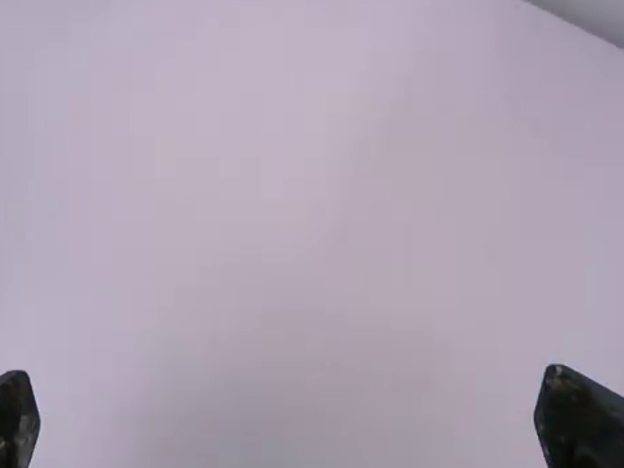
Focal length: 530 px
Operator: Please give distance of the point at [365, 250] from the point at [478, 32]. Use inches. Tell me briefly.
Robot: 6.7 inches or so.
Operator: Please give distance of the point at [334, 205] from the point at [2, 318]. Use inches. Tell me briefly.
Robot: 6.7 inches or so.
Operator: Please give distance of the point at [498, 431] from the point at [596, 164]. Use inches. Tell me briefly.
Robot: 6.8 inches or so.
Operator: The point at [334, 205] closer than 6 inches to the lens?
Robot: No
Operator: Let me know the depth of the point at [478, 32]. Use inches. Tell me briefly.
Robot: 13.3 inches or so.
